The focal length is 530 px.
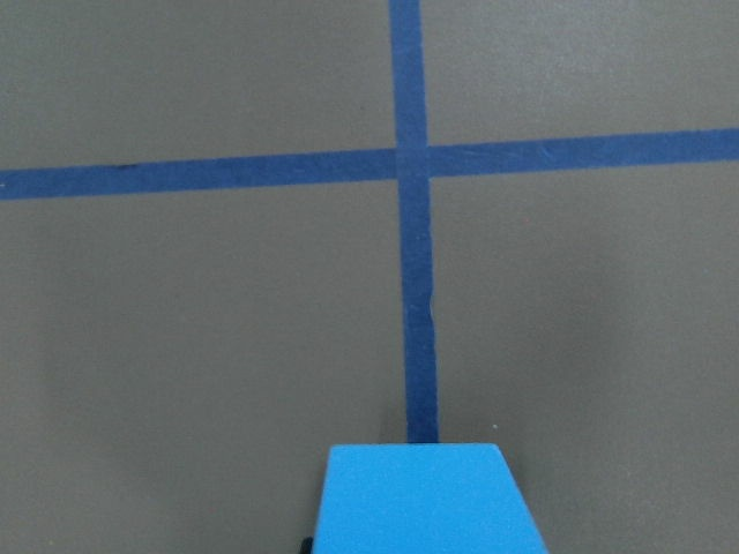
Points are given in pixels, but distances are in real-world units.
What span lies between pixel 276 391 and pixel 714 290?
0.139 meters

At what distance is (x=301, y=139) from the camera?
171 millimetres

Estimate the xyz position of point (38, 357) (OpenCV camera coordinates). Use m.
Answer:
(-0.109, 0.027, 0.175)

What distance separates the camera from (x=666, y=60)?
16.5 centimetres

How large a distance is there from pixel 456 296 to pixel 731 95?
10.5 centimetres

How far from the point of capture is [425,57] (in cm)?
17.0

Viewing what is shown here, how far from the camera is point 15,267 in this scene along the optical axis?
176 millimetres

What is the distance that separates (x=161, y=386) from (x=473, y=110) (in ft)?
0.439

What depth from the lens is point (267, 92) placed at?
173 mm

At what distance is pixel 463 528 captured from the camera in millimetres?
114

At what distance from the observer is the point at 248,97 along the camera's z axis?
17.3 cm

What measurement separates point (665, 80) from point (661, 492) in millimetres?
127

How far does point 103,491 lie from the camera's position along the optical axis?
172 mm

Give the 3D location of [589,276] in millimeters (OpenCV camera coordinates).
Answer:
(68, 0, 165)

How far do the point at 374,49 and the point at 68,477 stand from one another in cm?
17.1

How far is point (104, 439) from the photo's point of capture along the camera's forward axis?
17.3 centimetres

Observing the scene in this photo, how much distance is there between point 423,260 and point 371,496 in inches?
2.90

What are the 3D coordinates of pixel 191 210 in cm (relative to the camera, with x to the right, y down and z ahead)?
(-5.8, -2.1, 17.3)
